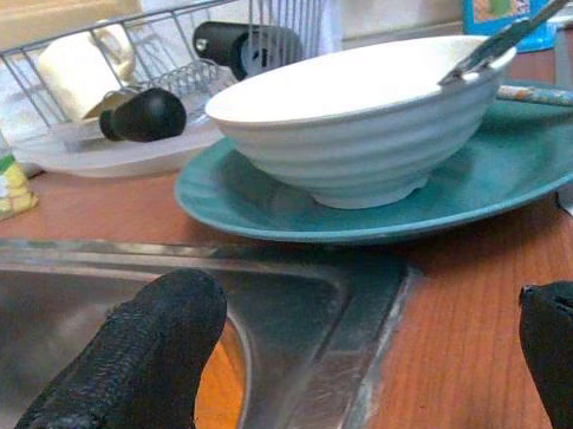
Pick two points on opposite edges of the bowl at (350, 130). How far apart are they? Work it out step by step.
True size ≈ 11.8 cm
Opposite edges: (242, 152), (492, 102)
Size in the image = √((492 - 242)² + (152 - 102)²) = 255 px
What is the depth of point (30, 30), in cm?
56.2
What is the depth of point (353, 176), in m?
0.222
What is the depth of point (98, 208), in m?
0.383
